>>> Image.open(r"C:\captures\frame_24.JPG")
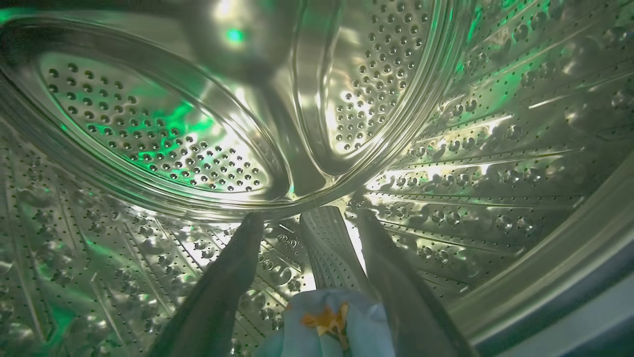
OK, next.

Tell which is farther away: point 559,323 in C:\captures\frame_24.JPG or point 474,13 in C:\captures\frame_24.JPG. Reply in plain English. Between point 559,323 in C:\captures\frame_24.JPG and point 474,13 in C:\captures\frame_24.JPG, the one lying at greater depth is point 474,13 in C:\captures\frame_24.JPG.
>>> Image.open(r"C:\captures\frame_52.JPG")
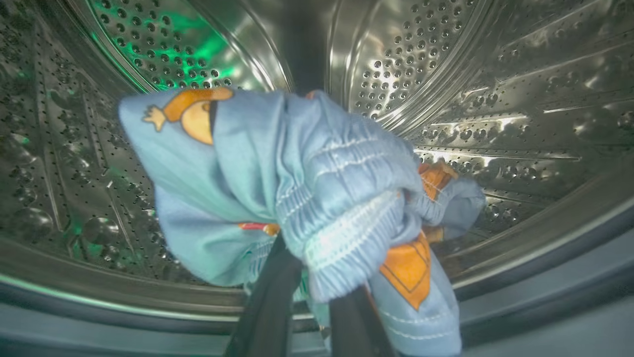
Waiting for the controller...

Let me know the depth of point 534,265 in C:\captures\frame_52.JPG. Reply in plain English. Looking through the camera, point 534,265 in C:\captures\frame_52.JPG is about 0.118 meters away.
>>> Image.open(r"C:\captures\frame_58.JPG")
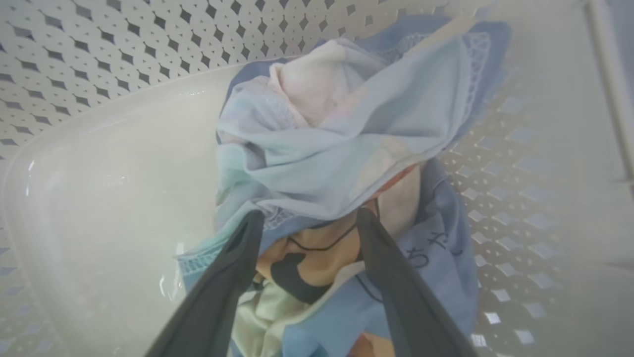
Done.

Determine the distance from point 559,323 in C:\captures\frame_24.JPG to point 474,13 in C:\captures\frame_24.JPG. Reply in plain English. distance from point 559,323 in C:\captures\frame_24.JPG to point 474,13 in C:\captures\frame_24.JPG is roughly 0.255 meters
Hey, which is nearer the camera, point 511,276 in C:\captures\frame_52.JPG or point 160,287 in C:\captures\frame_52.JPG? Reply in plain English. In the depth comparison of point 511,276 in C:\captures\frame_52.JPG and point 160,287 in C:\captures\frame_52.JPG, the closer one is point 511,276 in C:\captures\frame_52.JPG.
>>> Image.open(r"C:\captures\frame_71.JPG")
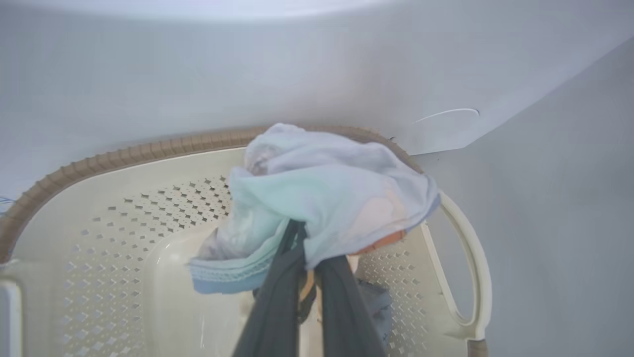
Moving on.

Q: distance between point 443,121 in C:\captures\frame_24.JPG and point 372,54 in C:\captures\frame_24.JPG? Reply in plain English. Point 443,121 in C:\captures\frame_24.JPG and point 372,54 in C:\captures\frame_24.JPG are 0.109 meters apart.
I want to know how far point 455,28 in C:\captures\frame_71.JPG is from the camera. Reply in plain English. In camera coordinates, point 455,28 in C:\captures\frame_71.JPG has a depth of 0.126 meters.
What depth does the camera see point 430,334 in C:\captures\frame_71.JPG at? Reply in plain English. Relative to the camera, point 430,334 in C:\captures\frame_71.JPG sits at a depth of 0.177 meters.
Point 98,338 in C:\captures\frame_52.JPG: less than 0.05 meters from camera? no
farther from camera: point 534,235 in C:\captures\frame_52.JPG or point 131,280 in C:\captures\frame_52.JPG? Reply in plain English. Of point 534,235 in C:\captures\frame_52.JPG and point 131,280 in C:\captures\frame_52.JPG, the camera is farther from point 131,280 in C:\captures\frame_52.JPG.
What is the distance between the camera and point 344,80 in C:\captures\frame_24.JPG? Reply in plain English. Point 344,80 in C:\captures\frame_24.JPG appears at a camera distance of 0.273 meters.
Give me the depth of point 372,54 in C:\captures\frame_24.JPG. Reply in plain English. By my estimate, point 372,54 in C:\captures\frame_24.JPG is 0.270 meters from the camera.
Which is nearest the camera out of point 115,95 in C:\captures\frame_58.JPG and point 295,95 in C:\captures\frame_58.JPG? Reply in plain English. Of point 295,95 in C:\captures\frame_58.JPG and point 115,95 in C:\captures\frame_58.JPG, the one nearer the lens is point 295,95 in C:\captures\frame_58.JPG.
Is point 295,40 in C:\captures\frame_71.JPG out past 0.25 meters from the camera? no
